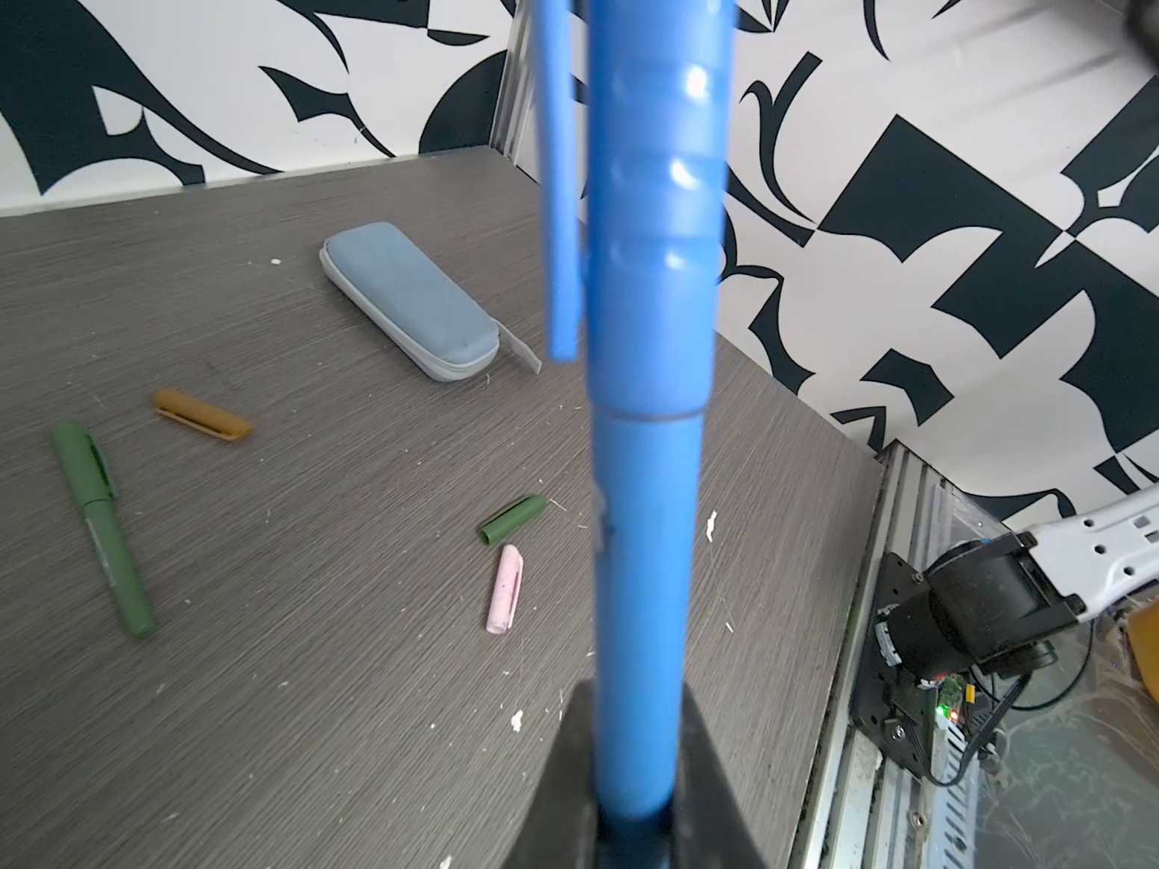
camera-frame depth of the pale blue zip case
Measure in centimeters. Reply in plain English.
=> That's 44.3 cm.
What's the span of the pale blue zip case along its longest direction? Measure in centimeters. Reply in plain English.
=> I make the pale blue zip case about 17.7 cm.
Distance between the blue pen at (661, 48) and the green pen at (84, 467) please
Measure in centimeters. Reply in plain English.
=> About 40.7 cm, straight-line.
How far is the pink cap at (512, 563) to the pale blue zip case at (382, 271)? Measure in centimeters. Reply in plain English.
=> Roughly 27.3 cm in a straight line.
